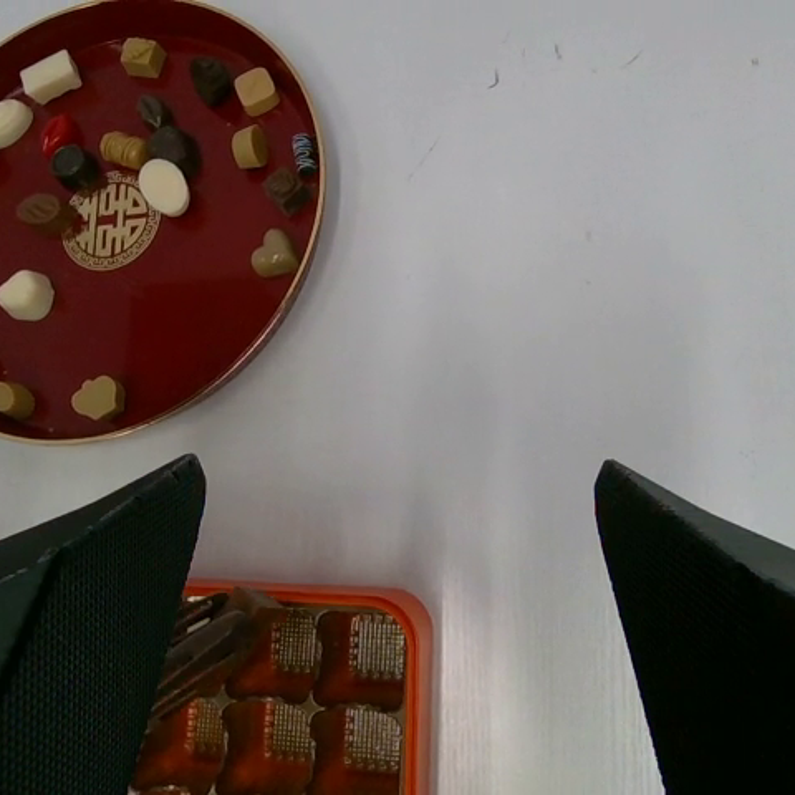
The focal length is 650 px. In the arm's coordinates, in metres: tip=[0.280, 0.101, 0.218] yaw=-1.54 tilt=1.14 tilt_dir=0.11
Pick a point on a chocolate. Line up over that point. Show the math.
Chocolate: pixel (212, 81)
Where the gripper would land: (473, 526)
Gap right in the picture ≈ -0.159 m
Gap up in the picture ≈ 0.281 m
Picture right, in the arm's axes = (cos(yaw), sin(yaw)) = (cos(-1.54), sin(-1.54)) = (0.031, -1.000)
Picture up, in the arm's axes = (-sin(yaw), cos(yaw)) = (1.000, 0.031)
Move = gap right × picture right + gap up × picture up = -0.159 × (0.031, -1.000) + 0.281 × (1.000, 0.031) = (0.276, 0.168) m
Target = tip + move = (0.280, 0.101) + (0.276, 0.168) = (0.556, 0.269) m
Distance to move = √(0.276² + 0.168²) = 0.323 m
Already lined up (within 0.02 m)? 0.323 ≥ 0.02, so no
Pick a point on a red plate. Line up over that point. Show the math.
Red plate: pixel (171, 322)
Where the gripper would land: (473, 526)
Gap right in the picture ≈ -0.180 m
Gap up in the picture ≈ 0.124 m
Picture right, in the arm's axes = (cos(yaw), sin(yaw)) = (cos(-1.54), sin(-1.54)) = (0.031, -1.000)
Picture up, in the arm's axes = (-sin(yaw), cos(yaw)) = (1.000, 0.031)
Move = gap right × picture right + gap up × picture up = -0.180 × (0.031, -1.000) + 0.124 × (1.000, 0.031) = (0.118, 0.184) m
Target = tip + move = (0.280, 0.101) + (0.118, 0.184) = (0.398, 0.285) m
Distance to move = √(0.118² + 0.184²) = 0.219 m
Already lined up (within 0.02 m)? 0.219 ≥ 0.02, so no
